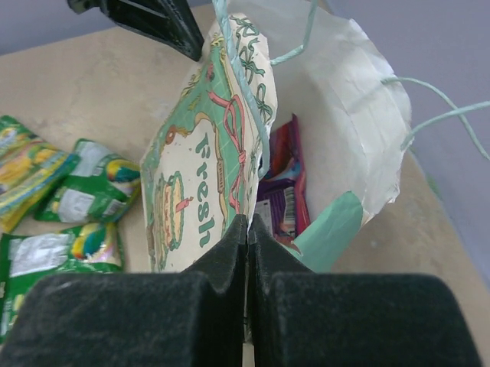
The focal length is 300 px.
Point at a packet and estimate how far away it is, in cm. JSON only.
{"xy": [33, 164], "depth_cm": 41.4}
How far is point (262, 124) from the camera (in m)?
0.150
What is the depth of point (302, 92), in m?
0.283
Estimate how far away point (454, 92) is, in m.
0.364
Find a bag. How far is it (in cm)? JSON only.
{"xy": [353, 115], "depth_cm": 26.6}
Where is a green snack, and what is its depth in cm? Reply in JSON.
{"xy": [97, 193], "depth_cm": 38.2}
